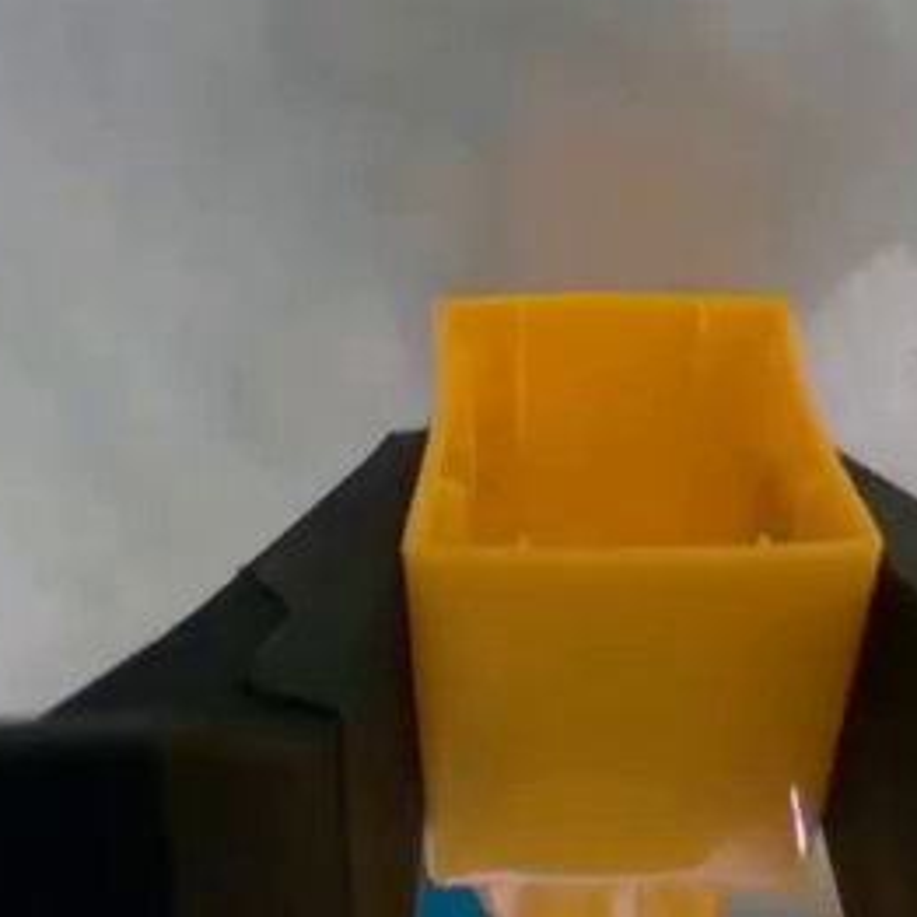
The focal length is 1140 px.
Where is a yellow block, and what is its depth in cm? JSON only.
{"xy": [614, 495], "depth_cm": 10.0}
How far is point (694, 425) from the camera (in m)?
0.097
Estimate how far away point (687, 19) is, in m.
0.107
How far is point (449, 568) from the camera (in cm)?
7.1
